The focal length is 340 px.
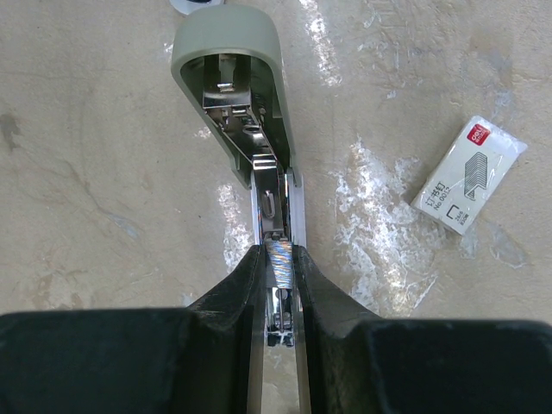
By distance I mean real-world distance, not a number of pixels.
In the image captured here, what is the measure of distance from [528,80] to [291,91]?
0.124m

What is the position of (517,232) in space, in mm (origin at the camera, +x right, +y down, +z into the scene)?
(130, 11, 186)

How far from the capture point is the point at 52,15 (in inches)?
7.67

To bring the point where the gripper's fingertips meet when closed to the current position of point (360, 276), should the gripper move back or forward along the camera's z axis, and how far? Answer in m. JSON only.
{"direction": "forward", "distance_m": 0.049}

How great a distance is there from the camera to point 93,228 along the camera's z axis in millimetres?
210

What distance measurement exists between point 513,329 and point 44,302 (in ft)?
0.867

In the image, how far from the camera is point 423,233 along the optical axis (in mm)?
191

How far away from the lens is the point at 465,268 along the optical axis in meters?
0.191

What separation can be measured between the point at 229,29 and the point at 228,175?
0.404 ft

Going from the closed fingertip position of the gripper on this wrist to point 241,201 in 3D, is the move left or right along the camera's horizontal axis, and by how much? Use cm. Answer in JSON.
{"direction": "left", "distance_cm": 2.3}

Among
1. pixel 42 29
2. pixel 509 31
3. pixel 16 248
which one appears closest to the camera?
pixel 509 31

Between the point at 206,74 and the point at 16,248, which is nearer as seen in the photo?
the point at 206,74

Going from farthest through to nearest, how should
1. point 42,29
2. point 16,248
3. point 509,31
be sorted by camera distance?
point 16,248 → point 42,29 → point 509,31

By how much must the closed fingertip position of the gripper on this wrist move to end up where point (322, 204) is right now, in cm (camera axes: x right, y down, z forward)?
(2.4, -2.2, 4.5)

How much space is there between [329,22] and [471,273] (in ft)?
0.525

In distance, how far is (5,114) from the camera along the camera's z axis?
206 mm

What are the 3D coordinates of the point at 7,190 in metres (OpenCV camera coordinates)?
(-0.175, -0.014, 0.213)

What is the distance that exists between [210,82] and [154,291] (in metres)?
0.163

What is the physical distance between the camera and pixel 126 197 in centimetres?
20.5

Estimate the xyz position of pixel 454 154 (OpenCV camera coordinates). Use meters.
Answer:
(0.086, -0.029, 0.169)

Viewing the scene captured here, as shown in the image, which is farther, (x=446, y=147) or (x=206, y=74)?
(x=446, y=147)

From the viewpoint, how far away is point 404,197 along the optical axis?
19.0cm

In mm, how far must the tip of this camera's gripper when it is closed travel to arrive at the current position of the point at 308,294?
61

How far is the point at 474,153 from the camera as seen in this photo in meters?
0.168

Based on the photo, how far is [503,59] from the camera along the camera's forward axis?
17.5 centimetres

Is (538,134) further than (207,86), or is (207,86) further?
(538,134)

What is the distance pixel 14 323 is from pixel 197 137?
0.568ft
